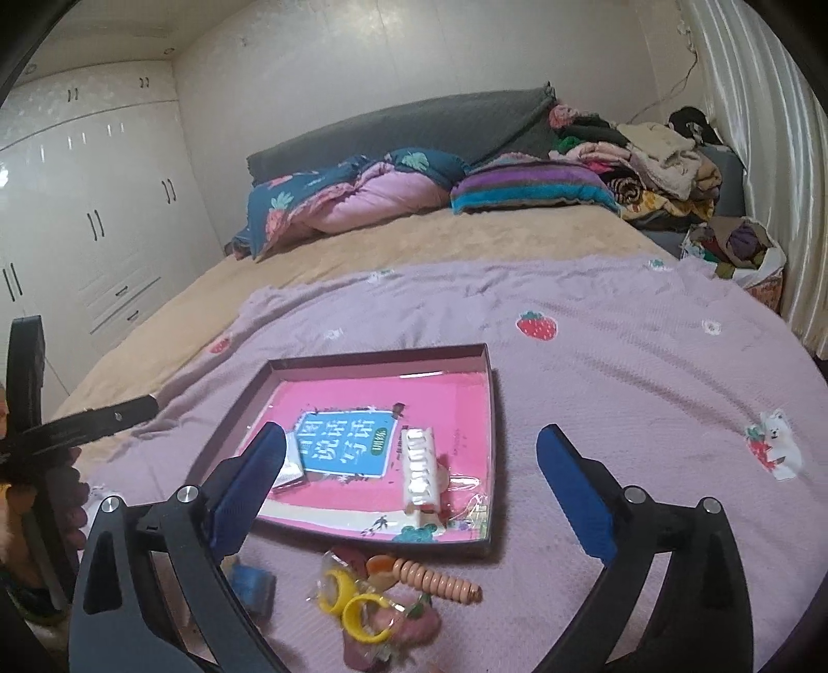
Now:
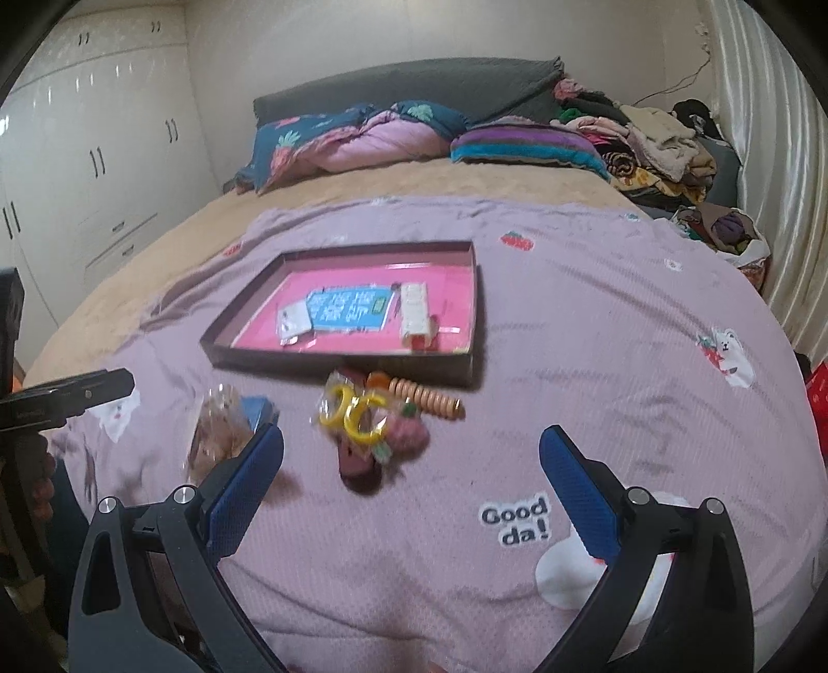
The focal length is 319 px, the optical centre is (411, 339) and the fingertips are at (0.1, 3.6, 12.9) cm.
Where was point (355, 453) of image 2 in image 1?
[359, 646]
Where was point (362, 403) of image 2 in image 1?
[363, 599]
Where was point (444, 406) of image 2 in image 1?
[458, 592]
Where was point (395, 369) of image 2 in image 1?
[399, 550]
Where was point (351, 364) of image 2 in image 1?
[349, 543]
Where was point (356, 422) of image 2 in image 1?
[358, 614]
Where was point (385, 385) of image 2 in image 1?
[388, 568]
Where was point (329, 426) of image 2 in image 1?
[329, 612]
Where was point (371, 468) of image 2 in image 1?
[376, 664]
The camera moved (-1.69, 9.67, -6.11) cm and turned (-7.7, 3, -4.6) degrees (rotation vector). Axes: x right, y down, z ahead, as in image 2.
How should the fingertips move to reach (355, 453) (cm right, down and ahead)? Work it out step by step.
Same point in image 1: (359, 646)
Lens distortion: too large to triangulate
Depth ≈ 21.7 cm
Right of the camera ≈ -4.1 cm
Down from the camera ≈ 8.2 cm
Offset = (right, down, depth) − fingertips = (-4.1, 8.2, 21.7) − (0.1, 3.6, 12.9) = (-4.2, 4.6, 8.8) cm
Between the fingers? no
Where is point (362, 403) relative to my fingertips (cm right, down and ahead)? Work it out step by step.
Same point in image 1: (363, 599)
Lens distortion: too large to triangulate
Depth ≈ 23.2 cm
Right of the camera ≈ -3.7 cm
Down from the camera ≈ 4.8 cm
Offset = (right, down, depth) − fingertips = (-3.7, 4.8, 23.2) − (0.1, 3.6, 12.9) = (-3.8, 1.2, 10.3) cm
Between the fingers? no
